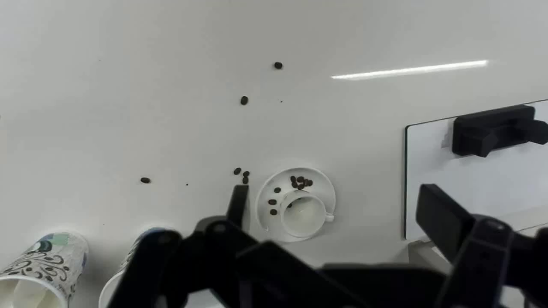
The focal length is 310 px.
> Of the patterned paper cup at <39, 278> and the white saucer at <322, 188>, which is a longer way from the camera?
white saucer
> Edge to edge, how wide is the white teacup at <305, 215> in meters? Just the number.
0.068
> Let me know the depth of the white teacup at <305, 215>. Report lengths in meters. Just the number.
0.473
